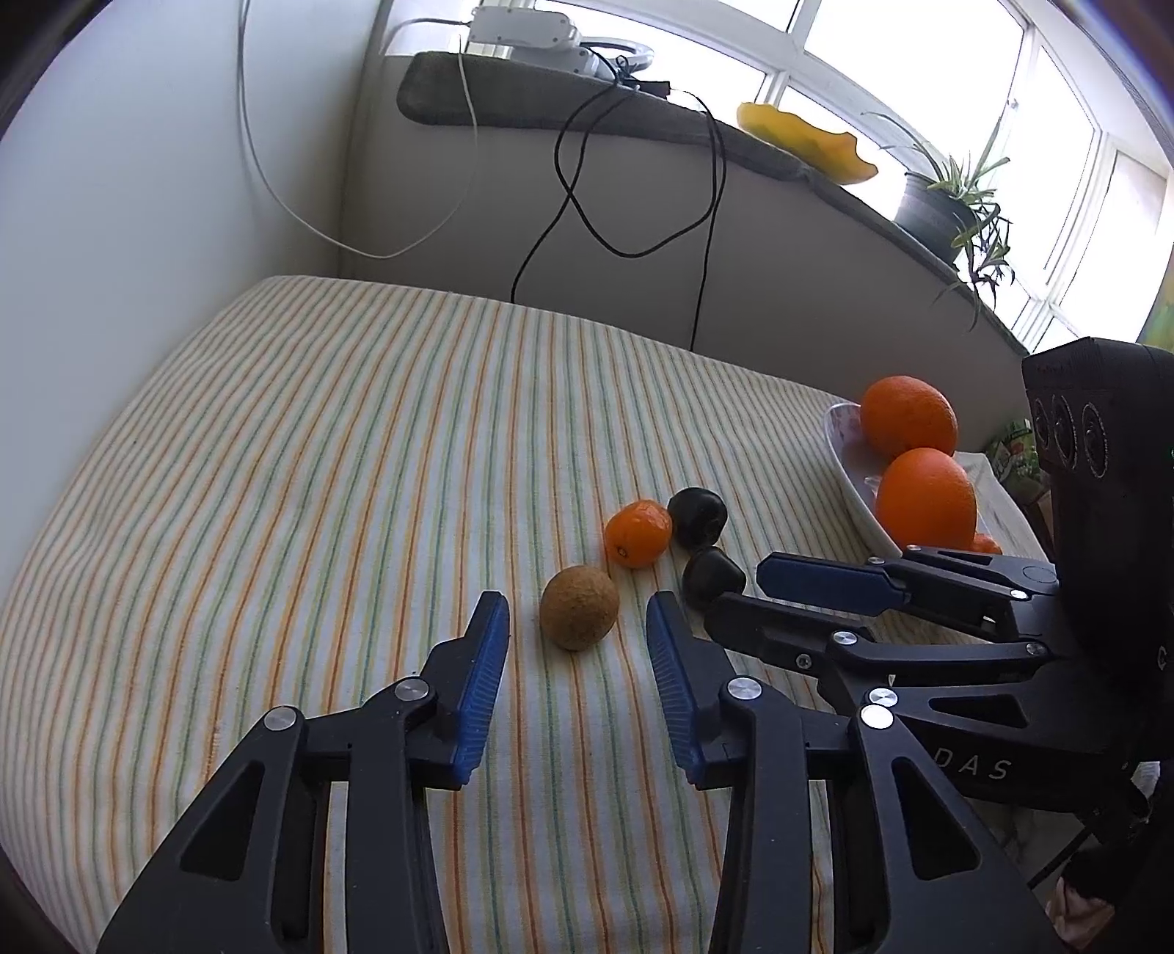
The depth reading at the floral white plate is 10.2 in.
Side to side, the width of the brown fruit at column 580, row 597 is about 1.0 in.
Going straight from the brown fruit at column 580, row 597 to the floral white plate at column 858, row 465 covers 9.0 in.
